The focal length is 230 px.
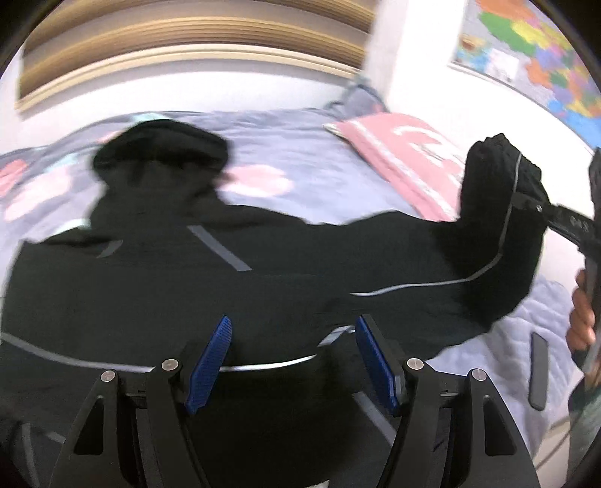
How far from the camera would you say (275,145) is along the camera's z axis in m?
0.57

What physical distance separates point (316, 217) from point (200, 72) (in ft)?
2.26

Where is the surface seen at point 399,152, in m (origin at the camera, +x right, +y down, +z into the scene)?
(0.269, -0.272, 0.533)

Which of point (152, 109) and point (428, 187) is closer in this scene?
point (428, 187)

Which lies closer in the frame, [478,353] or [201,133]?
[478,353]

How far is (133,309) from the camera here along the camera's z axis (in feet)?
0.60

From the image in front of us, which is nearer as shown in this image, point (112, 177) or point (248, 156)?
point (112, 177)

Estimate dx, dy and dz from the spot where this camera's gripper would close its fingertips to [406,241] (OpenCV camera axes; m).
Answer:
(0.134, -0.051, 0.133)

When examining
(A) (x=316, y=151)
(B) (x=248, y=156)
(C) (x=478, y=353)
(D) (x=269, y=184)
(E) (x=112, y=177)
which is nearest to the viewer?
(C) (x=478, y=353)

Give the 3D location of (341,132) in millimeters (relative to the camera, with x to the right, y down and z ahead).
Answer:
(141, -401, 675)

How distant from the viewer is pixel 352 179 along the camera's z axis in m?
0.52

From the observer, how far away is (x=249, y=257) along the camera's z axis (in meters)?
0.27

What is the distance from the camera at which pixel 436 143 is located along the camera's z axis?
1.698 feet

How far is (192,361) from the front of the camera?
0.07m

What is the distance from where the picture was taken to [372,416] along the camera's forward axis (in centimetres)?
15.3

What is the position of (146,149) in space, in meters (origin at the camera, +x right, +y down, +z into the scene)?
(-0.284, -0.197, 0.332)

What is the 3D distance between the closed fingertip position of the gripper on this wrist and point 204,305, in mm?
118

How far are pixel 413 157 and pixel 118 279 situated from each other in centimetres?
65.1

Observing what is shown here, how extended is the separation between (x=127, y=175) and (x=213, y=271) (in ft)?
0.86

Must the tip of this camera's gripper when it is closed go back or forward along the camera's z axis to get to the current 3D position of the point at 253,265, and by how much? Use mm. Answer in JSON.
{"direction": "forward", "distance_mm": 127}

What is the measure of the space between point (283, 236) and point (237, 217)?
0.07 metres

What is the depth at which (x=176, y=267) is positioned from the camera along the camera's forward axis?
0.767ft

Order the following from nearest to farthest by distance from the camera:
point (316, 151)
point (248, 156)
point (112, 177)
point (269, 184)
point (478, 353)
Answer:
point (478, 353) → point (112, 177) → point (269, 184) → point (248, 156) → point (316, 151)

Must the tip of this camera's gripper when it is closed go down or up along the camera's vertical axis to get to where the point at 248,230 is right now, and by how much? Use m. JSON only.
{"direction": "up", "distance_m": 0.067}

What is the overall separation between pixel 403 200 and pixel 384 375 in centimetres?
51.4

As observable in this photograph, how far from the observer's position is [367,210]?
43.5 centimetres

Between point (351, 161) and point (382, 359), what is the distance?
1.996 feet
